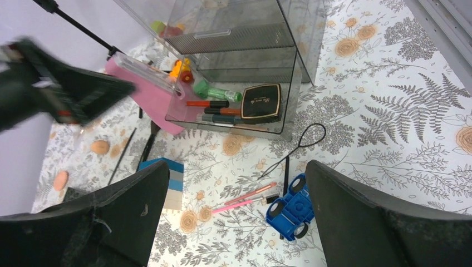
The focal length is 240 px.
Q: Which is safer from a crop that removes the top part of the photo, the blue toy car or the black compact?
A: the blue toy car
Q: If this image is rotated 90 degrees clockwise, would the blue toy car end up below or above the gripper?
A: below
